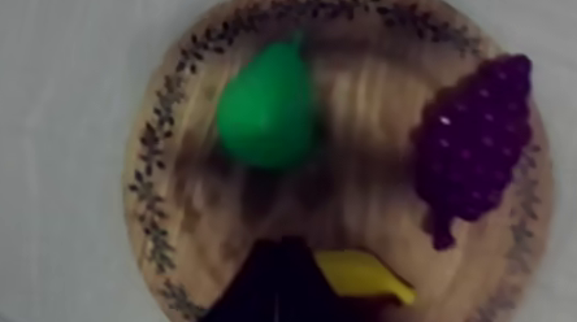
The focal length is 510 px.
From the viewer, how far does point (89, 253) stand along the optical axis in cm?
38.3

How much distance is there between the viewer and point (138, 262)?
1.207ft

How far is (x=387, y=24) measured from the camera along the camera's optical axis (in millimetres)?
338

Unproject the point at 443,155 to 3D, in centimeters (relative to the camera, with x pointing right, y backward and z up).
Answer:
(9.5, -29.9, 0.3)

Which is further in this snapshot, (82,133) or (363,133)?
(82,133)

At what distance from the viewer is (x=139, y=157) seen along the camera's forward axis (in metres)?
0.37

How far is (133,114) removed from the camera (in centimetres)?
37.4

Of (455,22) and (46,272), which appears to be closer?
(455,22)

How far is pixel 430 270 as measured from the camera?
0.34 m

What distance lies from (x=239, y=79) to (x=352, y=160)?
0.319 ft

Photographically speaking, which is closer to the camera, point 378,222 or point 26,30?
point 378,222

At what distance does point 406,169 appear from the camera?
0.34m

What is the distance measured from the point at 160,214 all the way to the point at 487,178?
0.758 feet

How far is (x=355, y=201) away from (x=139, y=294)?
183 mm

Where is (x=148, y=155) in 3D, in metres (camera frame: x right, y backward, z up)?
(-0.104, -0.366, 0.004)

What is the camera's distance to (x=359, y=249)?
352mm

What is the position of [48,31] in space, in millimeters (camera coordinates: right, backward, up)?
(-203, -383, 108)

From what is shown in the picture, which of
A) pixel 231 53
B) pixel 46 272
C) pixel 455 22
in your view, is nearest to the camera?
pixel 455 22

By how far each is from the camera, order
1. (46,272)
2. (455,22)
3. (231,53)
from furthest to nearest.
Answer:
(46,272) > (231,53) > (455,22)

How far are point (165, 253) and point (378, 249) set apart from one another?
0.513 ft

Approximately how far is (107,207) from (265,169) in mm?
132

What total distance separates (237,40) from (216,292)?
0.608 ft

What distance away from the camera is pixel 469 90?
29.8 cm
